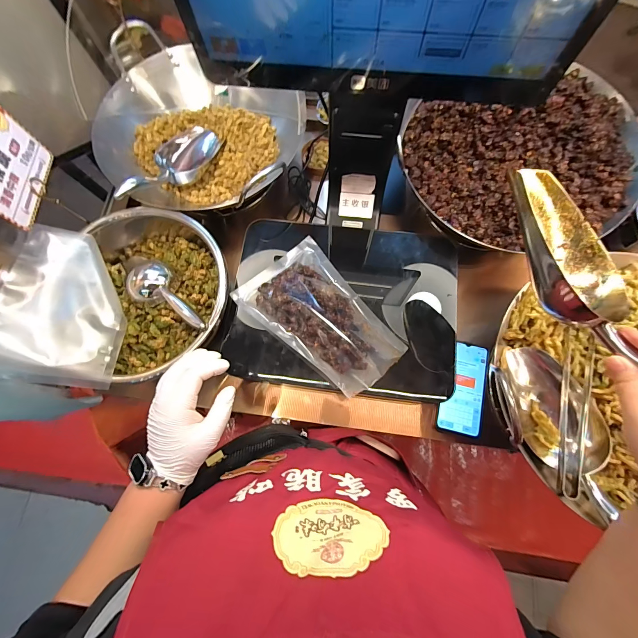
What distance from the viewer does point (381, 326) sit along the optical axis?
449 mm

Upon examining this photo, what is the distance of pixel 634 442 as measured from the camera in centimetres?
24.2

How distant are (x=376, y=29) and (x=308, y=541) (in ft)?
1.392

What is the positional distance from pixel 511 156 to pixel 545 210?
25.8cm

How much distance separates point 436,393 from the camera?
0.461 m

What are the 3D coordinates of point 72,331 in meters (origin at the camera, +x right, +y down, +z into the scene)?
(-0.350, 0.018, 0.439)

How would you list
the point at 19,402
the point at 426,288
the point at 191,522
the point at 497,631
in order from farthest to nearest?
the point at 426,288
the point at 19,402
the point at 191,522
the point at 497,631

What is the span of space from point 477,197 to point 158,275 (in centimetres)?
53.3

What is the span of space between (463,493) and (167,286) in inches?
49.00

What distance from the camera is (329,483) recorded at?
11.65 inches

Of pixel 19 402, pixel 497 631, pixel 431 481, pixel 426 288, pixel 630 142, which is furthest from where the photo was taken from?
pixel 431 481

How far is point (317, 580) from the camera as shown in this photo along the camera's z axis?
202 millimetres

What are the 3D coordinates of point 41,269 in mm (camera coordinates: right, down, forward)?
(-400, -71, 444)

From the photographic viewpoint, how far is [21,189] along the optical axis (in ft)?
1.284

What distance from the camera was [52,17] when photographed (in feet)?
1.764

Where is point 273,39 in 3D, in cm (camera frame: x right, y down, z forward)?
(-7.6, -46.9, 51.9)

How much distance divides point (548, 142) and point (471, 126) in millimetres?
123

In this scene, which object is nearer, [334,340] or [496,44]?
[496,44]

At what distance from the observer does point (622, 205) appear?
47.6 centimetres

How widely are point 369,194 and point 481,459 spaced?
109.5 cm

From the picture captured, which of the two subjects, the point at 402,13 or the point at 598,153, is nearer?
the point at 402,13

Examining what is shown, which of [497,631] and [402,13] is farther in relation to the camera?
[402,13]

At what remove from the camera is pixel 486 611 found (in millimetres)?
200
